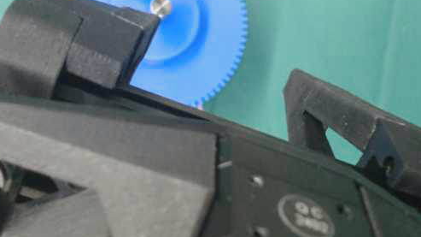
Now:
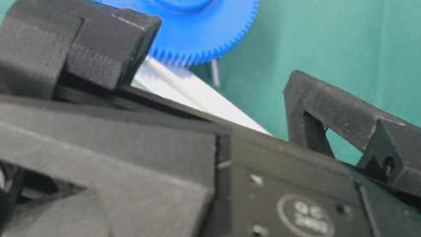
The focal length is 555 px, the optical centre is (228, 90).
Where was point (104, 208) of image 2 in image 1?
moved
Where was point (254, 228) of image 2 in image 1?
moved
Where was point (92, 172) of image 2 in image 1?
moved
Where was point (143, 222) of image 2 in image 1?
moved
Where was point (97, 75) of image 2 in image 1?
moved
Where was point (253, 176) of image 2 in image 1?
moved
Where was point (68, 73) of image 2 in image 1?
on the gripper
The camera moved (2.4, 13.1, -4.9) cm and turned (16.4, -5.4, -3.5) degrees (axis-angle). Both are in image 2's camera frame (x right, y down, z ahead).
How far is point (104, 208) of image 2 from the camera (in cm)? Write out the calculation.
In image 1: it moved, so can't triangulate
Depth by eye ≈ 9.0 cm
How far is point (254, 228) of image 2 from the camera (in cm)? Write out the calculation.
In image 1: it moved, so can't triangulate
Depth by eye ≈ 8.4 cm
